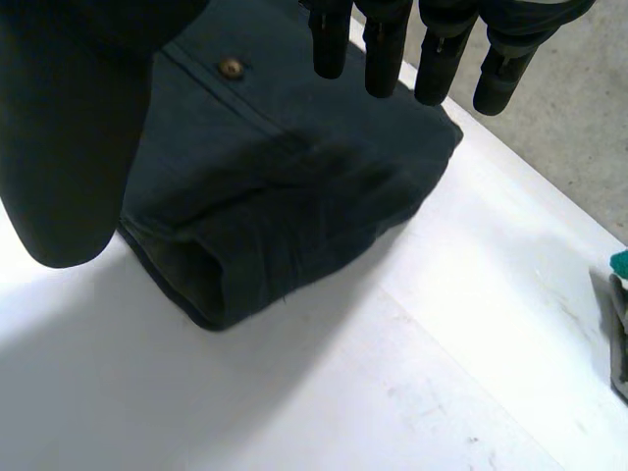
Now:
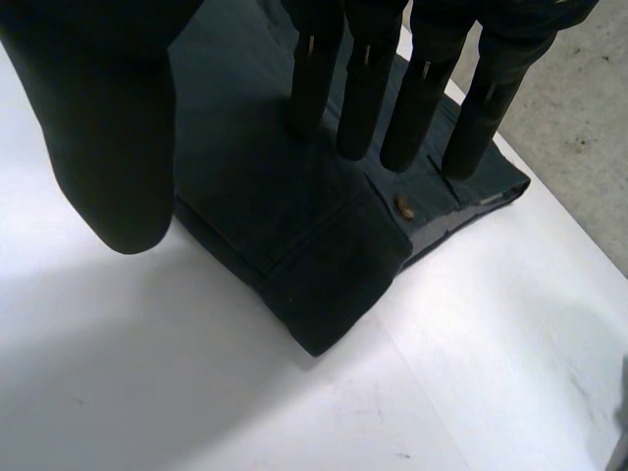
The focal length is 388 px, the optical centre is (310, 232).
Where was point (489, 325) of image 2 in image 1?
[490, 282]
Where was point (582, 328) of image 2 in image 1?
[554, 256]
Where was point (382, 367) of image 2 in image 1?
[426, 360]
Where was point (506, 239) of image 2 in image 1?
[473, 190]
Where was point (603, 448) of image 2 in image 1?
[603, 362]
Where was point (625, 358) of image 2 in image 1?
[590, 272]
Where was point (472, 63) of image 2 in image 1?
hidden
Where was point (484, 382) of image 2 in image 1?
[505, 339]
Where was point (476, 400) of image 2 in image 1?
[506, 360]
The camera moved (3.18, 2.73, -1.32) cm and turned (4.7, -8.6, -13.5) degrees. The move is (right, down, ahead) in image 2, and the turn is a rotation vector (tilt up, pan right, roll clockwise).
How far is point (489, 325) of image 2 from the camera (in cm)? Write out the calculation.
In image 1: (490, 282)
Lens distortion: small
Without the rotation = (490, 282) rotated by (-4.7, 8.6, 13.5) degrees = (548, 373)
Parallax in x = 548 − 489 = 59 px
Pixels from centre = 548 − 310 = 238 px
Depth = (focal length × move right − pixels from centre × move ahead) ÷ parallax = (388 × 3.18 − 238 × (-1.32)) ÷ 59 = (1233.84 − (-314.16)) ÷ 59 = 1548 ÷ 59 = 26.2 cm
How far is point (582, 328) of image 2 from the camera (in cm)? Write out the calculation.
In image 1: (554, 256)
Lens distortion: small
Without the rotation = (554, 256) rotated by (-4.7, 8.6, 13.5) degrees = (630, 364)
Parallax in x = 630 − 582 = 48 px
Pixels from centre = 630 − 310 = 320 px
Depth = (focal length × move right − pixels from centre × move ahead) ÷ parallax = (388 × 3.18 − 320 × (-1.32)) ÷ 48 = (1233.84 − (-422.4)) ÷ 48 = 1656.24 ÷ 48 = 34.5 cm
